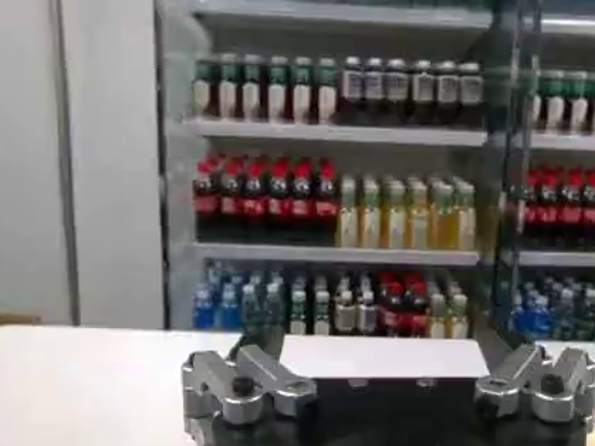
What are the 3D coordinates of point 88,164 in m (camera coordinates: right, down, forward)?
(-0.849, -0.243, 2.043)

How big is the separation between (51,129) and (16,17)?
44.2cm

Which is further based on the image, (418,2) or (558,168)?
(558,168)

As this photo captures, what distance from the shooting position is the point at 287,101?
4.600 ft

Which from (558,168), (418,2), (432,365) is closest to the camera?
(432,365)

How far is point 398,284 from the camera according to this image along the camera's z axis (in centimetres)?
143.3

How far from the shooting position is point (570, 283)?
1.46 m

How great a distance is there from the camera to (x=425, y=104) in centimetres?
136.6

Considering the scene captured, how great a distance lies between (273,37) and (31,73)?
104.9 cm

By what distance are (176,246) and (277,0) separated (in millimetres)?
752

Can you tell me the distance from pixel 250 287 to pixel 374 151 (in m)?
0.65

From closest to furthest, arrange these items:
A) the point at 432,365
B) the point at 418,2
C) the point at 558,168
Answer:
the point at 432,365
the point at 418,2
the point at 558,168

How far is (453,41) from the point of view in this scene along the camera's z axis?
59.32 inches

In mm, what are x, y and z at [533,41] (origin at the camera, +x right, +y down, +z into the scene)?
(625, -481, 1170)

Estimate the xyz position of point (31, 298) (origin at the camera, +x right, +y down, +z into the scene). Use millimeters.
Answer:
(-1137, 329, 2174)

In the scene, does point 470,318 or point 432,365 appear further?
point 470,318

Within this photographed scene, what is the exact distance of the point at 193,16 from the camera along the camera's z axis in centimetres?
143.3

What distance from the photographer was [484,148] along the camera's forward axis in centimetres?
135.5

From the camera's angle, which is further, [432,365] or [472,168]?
[472,168]

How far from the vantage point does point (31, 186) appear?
2.08 metres

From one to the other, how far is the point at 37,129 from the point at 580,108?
2.04 meters

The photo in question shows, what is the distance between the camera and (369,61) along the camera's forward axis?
4.515 ft

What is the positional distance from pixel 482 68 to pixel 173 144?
3.085 feet
